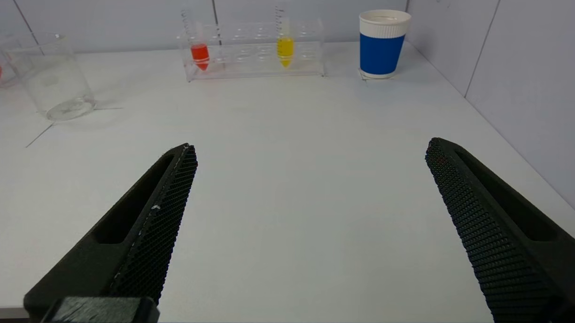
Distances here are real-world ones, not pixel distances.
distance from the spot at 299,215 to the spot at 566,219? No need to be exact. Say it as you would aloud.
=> twenty-three centimetres
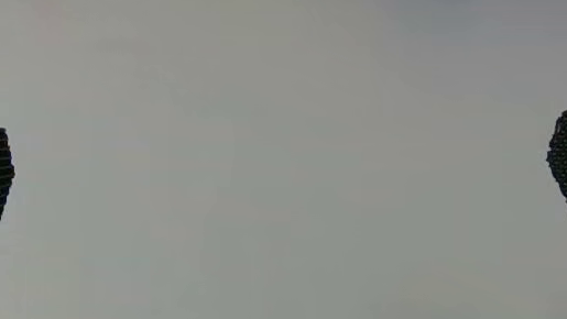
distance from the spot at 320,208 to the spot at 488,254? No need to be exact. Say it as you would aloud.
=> seven centimetres
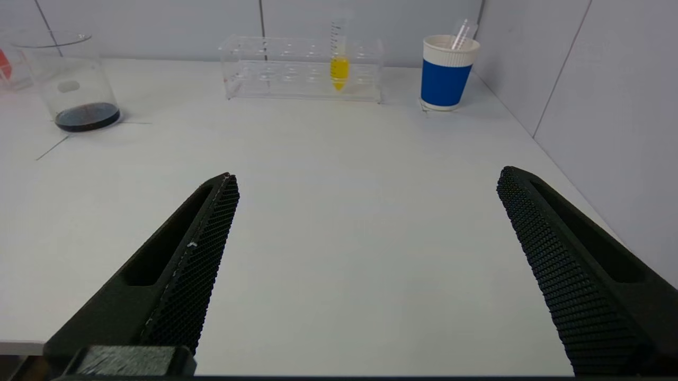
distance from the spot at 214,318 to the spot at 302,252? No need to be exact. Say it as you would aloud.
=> eight centimetres
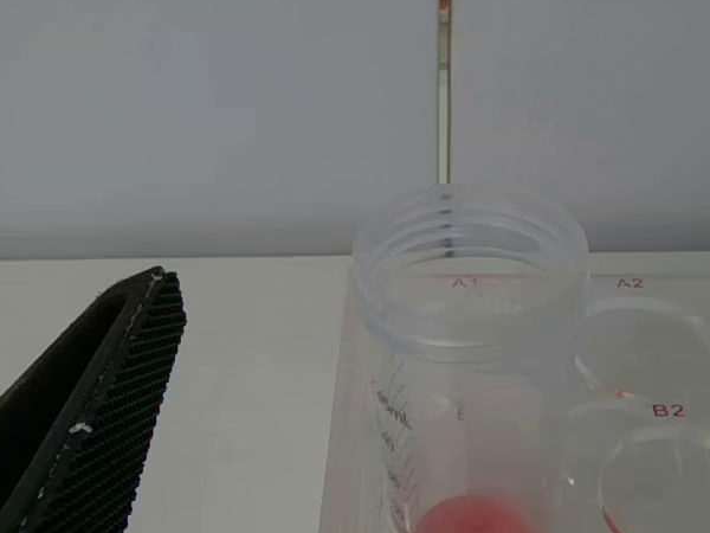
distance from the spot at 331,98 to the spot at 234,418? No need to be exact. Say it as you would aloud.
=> eleven centimetres
